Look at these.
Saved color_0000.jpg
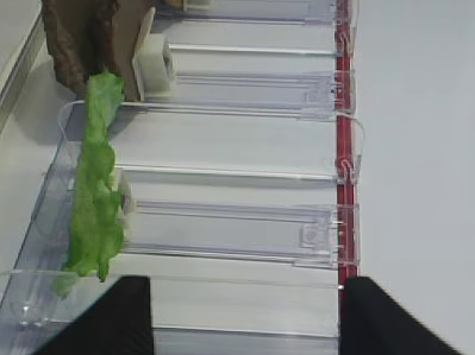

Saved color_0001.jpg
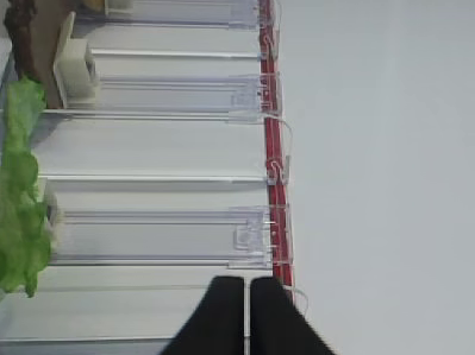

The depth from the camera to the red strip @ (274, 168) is 14.7 inches.
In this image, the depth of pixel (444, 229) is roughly 13.7 inches.
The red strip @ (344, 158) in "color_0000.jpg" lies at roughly 14.7 inches from the camera.
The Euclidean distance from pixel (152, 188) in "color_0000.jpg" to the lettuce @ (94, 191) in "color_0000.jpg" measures 4.3 inches.
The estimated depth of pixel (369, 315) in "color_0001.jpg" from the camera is 12.3 inches.
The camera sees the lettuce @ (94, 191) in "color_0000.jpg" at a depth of 10.0 inches.
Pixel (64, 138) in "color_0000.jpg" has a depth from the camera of 15.3 inches.
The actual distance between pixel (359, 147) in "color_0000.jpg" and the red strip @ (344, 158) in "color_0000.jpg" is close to 0.6 inches.
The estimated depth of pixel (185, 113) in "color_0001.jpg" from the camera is 15.8 inches.
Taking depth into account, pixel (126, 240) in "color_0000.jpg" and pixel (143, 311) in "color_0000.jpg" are 9.3 inches apart.
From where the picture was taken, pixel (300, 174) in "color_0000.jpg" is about 14.4 inches away.
